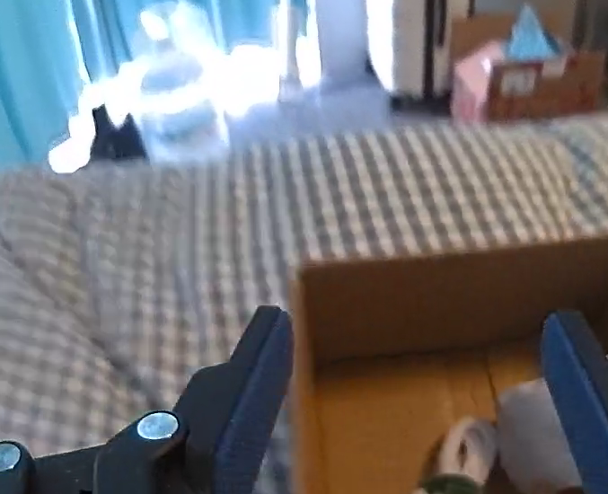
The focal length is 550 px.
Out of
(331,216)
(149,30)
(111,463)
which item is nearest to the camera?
(111,463)

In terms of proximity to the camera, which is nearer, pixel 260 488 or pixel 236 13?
pixel 260 488

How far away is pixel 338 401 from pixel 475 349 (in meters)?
0.101

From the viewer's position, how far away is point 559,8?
5.421 ft

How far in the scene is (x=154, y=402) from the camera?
36.9 centimetres

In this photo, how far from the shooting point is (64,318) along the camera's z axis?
41.8 centimetres

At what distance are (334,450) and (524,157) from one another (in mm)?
334

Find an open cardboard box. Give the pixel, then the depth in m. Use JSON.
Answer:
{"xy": [471, 286], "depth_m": 0.315}

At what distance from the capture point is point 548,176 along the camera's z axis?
480 mm

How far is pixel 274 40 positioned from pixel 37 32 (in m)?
0.954

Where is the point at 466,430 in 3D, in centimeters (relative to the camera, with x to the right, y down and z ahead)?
(9.4, 11.3, 31.4)

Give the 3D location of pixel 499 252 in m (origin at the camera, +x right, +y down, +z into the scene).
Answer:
(0.108, 0.004, 0.295)

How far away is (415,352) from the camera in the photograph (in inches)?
14.40

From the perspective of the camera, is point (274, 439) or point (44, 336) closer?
point (274, 439)

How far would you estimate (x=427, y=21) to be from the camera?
165.7cm

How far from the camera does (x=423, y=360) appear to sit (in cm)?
36.7

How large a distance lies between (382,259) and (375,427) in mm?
118

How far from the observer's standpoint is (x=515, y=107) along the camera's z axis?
1493 mm
